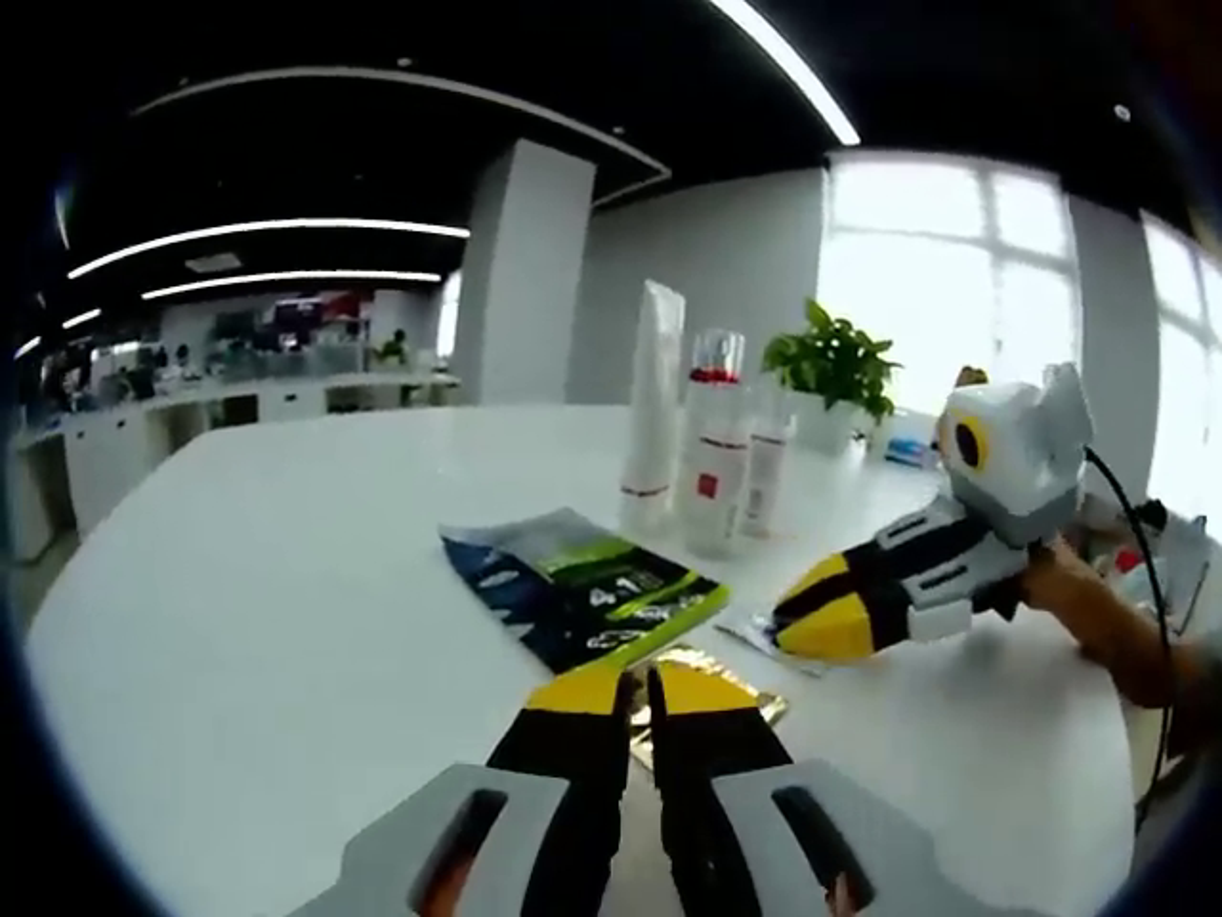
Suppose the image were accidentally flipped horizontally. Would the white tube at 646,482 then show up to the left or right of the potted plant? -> Right.
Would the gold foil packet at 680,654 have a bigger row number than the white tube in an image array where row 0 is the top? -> Yes.
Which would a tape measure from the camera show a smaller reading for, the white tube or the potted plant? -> The white tube.
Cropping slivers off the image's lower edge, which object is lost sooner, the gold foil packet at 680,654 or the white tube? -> The gold foil packet.
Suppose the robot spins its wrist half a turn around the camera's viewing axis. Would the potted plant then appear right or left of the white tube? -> Left.
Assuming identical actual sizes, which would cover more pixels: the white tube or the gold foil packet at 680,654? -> The gold foil packet.
